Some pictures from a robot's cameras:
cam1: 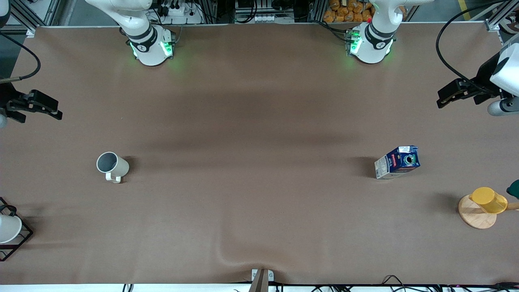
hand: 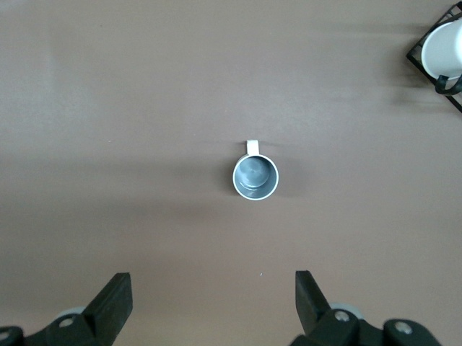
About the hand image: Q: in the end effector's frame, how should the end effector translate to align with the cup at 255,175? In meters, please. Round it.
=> 0.06 right, 0.01 up
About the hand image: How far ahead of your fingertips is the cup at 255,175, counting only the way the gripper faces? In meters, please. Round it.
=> 0.42
